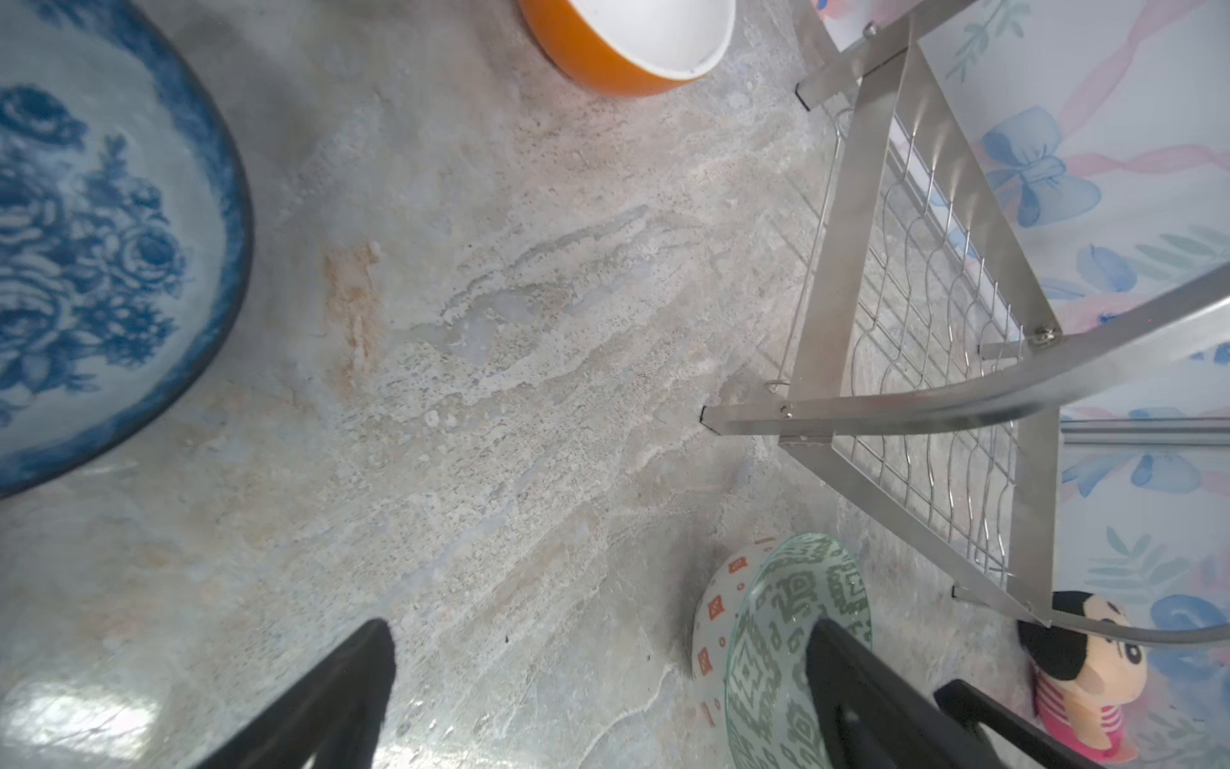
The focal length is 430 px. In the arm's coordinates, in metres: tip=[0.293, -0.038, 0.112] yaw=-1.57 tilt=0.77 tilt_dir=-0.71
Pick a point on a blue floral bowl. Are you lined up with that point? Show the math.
Blue floral bowl: at (100, 252)
Spot straight below the gripper: (467, 544)
Gap right in the image ≈ -0.107 m
Gap up in the image ≈ 0.091 m
Image right, in the arm's axes = (cos(yaw), sin(yaw)) = (cos(-1.57), sin(-1.57)) = (0.001, -1.000)
Image up, in the arm's axes = (-sin(yaw), cos(yaw)) = (1.000, 0.001)
Move = gap right · image right + gap up · image up = -0.107 · (0.001, -1.000) + 0.091 · (1.000, 0.001) = (0.091, 0.107) m
Goal = tip + move = (0.293, -0.038) + (0.091, 0.107) = (0.384, 0.069) m
Length of the move = √(0.091² + 0.107²) = 0.140 m
Lined up (within 0.02 m)? 0.140 ≥ 0.02, so no
